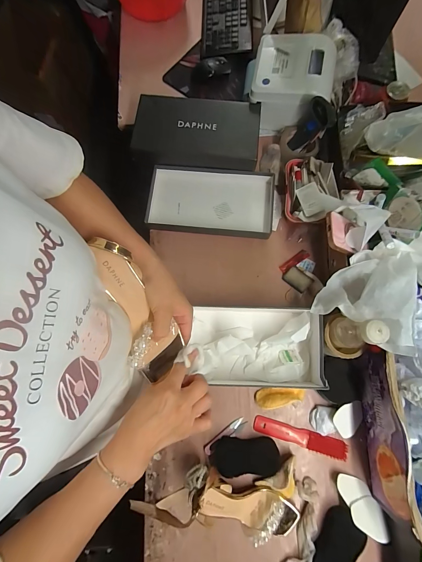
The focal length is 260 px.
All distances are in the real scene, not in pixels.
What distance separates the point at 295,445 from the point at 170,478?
26.5cm

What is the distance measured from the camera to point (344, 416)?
0.537 meters

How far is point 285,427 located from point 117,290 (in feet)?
1.498

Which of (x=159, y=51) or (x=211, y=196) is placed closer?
(x=211, y=196)

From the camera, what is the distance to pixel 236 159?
2.002 ft

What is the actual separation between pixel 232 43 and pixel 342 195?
0.551 metres

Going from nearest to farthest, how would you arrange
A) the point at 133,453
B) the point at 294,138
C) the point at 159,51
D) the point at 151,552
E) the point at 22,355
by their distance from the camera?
the point at 22,355, the point at 133,453, the point at 151,552, the point at 294,138, the point at 159,51

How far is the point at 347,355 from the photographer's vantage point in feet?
1.667

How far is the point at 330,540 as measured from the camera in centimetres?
48.9

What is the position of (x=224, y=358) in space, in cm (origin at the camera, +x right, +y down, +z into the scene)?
(2.9, 17.1, 57.0)

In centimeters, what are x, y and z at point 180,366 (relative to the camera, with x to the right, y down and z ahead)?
(-4.2, 11.9, 36.3)

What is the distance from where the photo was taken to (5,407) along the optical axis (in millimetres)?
190

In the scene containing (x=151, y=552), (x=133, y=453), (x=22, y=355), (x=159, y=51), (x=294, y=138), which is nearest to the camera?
(x=22, y=355)

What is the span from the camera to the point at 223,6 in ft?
2.447

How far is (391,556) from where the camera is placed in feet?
1.591

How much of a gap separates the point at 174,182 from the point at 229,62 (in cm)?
38.6

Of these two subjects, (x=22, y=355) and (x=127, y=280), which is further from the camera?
(x=127, y=280)

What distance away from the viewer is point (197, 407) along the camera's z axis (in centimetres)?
34.7

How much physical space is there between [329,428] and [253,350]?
0.702ft

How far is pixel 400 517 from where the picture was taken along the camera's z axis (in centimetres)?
42.8

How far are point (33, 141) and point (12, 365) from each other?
21.5cm

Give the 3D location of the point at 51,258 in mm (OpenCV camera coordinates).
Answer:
(-135, -19, 220)

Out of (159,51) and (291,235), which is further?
(159,51)
